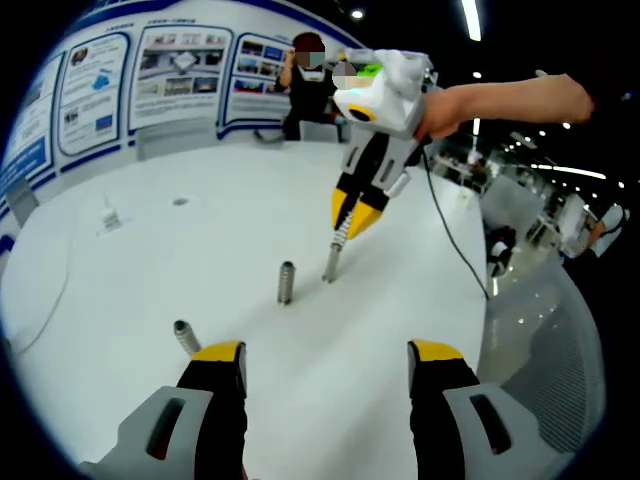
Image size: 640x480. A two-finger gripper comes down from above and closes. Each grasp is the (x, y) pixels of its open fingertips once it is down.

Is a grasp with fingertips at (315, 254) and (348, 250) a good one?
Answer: Yes

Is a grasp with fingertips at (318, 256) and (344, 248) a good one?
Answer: Yes

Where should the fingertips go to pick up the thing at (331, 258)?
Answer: [[324, 252], [345, 256]]

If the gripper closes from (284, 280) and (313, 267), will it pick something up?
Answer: No

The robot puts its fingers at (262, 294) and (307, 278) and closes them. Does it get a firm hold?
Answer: Yes

